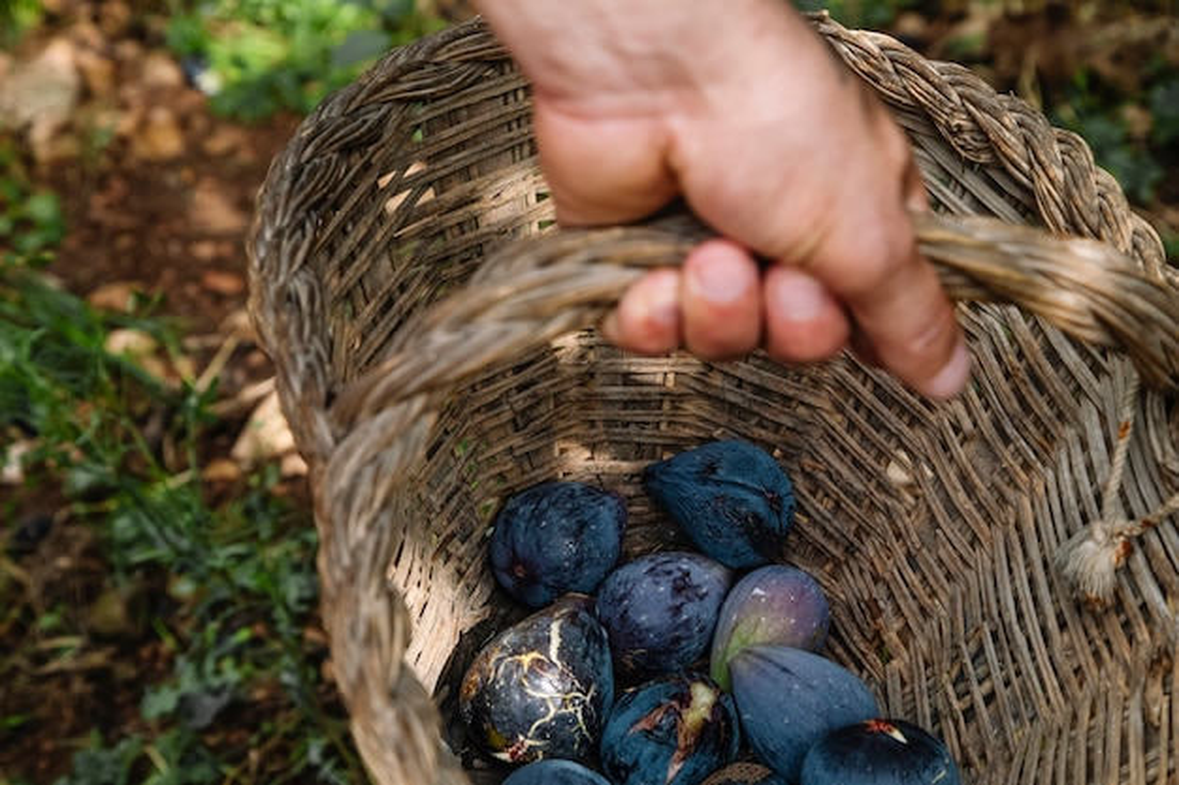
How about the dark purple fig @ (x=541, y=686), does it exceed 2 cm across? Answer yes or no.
Yes.
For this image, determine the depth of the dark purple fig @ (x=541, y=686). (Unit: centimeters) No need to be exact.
About 65 cm.
